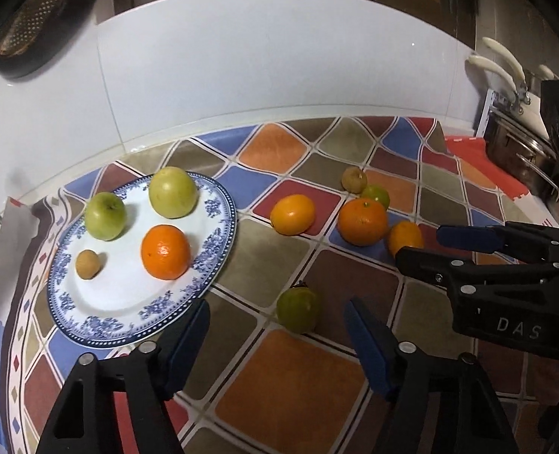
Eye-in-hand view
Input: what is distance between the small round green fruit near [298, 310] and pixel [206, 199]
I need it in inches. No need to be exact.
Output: approx. 6 inches
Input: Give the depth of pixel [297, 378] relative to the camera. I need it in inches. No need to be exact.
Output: approx. 4 inches
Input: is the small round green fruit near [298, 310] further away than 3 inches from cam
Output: yes
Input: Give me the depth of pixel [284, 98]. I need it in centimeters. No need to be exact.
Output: approx. 29 centimeters
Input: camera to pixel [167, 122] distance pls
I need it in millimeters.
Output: approx. 260 millimeters
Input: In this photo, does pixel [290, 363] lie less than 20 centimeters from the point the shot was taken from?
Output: yes
